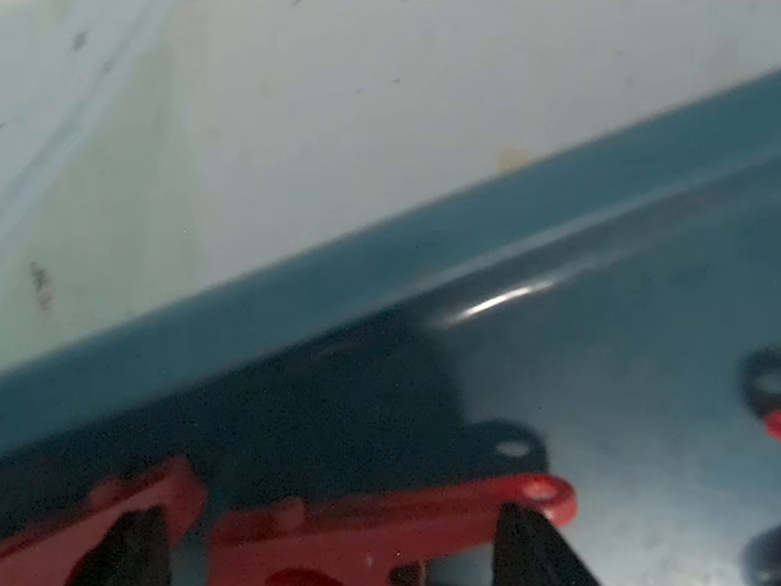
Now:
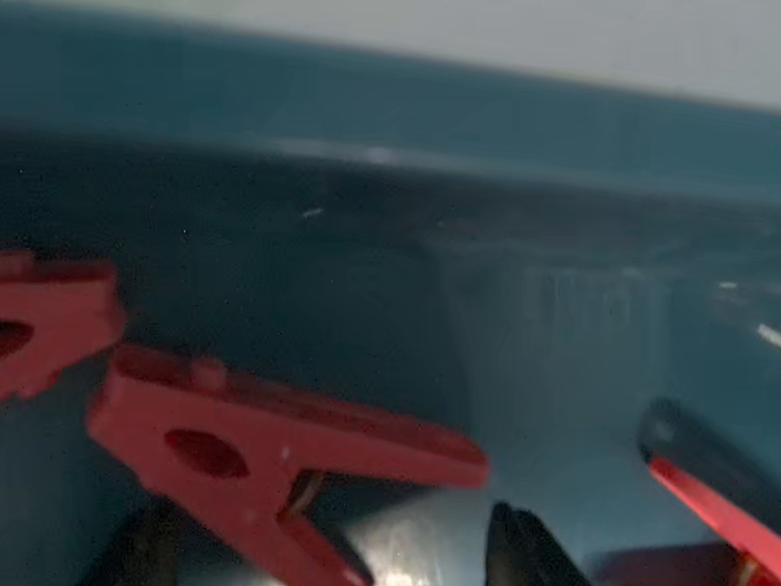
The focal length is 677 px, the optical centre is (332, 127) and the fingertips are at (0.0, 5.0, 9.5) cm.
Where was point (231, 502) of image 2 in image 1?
out of view
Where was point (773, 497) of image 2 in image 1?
out of view
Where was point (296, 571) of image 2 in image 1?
out of view
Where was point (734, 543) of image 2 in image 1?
out of view
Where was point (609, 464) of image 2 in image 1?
[732, 438]
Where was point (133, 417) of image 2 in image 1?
[236, 578]
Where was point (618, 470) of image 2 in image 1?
[744, 441]
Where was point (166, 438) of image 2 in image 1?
[268, 585]
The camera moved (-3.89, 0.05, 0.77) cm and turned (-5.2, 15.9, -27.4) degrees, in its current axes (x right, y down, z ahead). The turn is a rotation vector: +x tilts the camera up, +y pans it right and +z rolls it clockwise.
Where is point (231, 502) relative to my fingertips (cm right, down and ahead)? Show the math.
Same point in image 1: out of view, so can't triangulate
Depth by eye ≈ 8.8 cm
Right of the camera ≈ -1.3 cm
Down from the camera ≈ 4.6 cm
Offset = (right, down, depth) - fingertips = (-1.3, 4.6, 8.8) - (0.0, 5.0, 9.5) = (-1.3, -0.4, -0.7) cm
Is that point where the fingertips would close? yes
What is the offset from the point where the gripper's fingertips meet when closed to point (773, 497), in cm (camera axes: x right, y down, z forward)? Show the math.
Same point in image 1: out of view, so can't triangulate
Depth by eye ≈ 11.7 cm
Right of the camera ≈ 7.7 cm
Down from the camera ≈ 6.0 cm
Offset = (right, down, depth) - fingertips = (7.7, 6.0, 11.7) - (0.0, 5.0, 9.5) = (7.7, 1.0, 2.2) cm
Is that point where the fingertips would close? no
